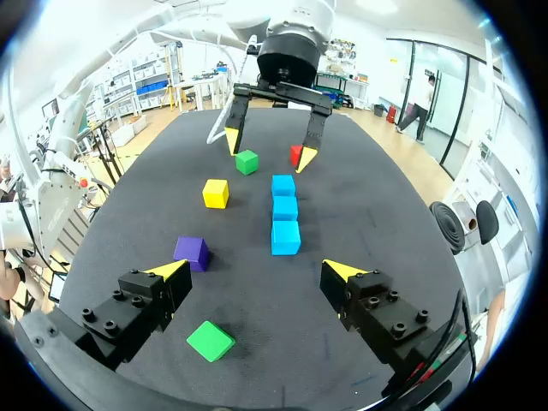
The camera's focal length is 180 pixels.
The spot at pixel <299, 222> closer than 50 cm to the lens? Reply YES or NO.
YES
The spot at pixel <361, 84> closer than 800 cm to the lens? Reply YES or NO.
YES
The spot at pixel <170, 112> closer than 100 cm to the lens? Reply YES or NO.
NO
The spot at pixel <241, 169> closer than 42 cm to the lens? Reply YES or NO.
YES
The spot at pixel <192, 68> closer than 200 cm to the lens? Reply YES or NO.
NO
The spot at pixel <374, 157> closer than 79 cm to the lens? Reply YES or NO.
YES
